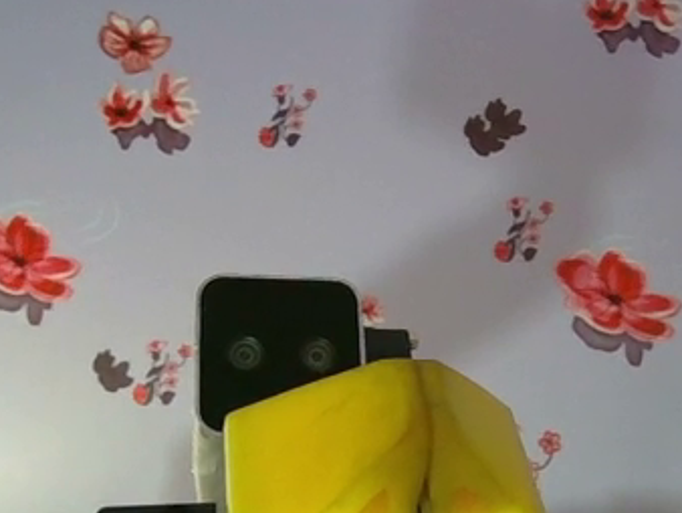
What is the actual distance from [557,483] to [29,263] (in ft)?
1.746

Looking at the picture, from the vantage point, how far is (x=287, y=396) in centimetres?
11.4

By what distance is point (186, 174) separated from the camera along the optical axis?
77.0cm

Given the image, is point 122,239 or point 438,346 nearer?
point 438,346

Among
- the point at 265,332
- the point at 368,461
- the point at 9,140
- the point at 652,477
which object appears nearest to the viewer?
the point at 368,461

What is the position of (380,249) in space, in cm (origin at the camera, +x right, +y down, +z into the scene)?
(3.8, -0.6, 73.1)

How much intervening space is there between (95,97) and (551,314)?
47.7cm

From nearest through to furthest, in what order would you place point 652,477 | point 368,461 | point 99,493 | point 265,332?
point 368,461, point 265,332, point 652,477, point 99,493

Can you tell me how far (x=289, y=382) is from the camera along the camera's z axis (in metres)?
0.195

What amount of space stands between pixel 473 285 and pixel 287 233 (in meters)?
0.179

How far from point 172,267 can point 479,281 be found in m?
0.285

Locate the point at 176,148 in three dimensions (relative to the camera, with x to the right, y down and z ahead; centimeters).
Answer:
(-15.2, -10.0, 77.5)

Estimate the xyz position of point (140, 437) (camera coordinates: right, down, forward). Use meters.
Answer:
(-0.183, 0.167, 0.736)

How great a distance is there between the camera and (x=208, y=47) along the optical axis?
2.577ft

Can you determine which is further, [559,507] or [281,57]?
[281,57]

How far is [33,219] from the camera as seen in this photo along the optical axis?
785 millimetres

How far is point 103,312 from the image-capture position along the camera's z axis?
760 millimetres

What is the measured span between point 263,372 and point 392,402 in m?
0.095

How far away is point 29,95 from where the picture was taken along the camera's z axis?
2.645 ft

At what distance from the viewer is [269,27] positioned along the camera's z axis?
0.779m

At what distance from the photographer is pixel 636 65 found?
719 mm

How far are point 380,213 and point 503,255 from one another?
0.395 ft

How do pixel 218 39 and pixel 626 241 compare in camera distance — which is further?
pixel 218 39
